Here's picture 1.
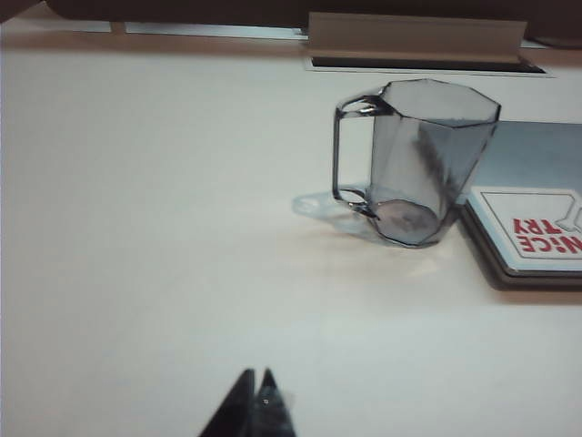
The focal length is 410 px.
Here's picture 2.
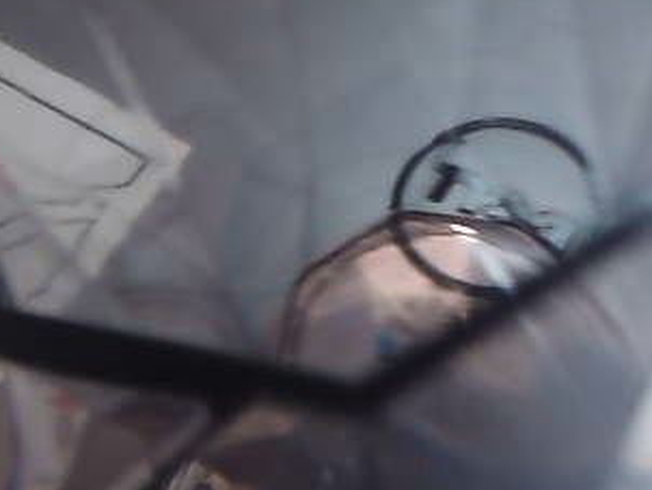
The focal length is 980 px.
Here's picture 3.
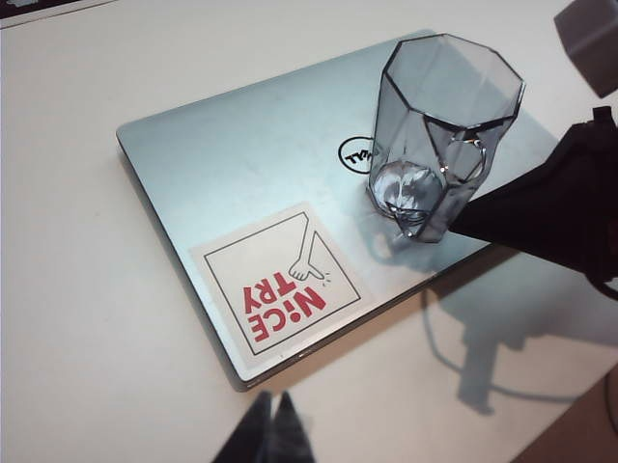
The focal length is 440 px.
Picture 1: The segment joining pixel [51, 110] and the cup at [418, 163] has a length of 413 mm.
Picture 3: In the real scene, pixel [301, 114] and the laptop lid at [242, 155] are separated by 67 mm, point to point.
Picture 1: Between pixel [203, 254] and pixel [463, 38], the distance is 627 mm.
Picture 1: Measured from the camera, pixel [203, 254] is 296 mm away.
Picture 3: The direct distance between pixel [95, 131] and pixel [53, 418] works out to 226 mm.
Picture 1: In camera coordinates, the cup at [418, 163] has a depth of 266 mm.
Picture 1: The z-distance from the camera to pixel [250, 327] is 249 mm.
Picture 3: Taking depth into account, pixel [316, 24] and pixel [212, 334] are 353 mm apart.
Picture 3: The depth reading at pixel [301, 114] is 370 mm.
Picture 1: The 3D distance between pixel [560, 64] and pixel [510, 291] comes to 595 mm.
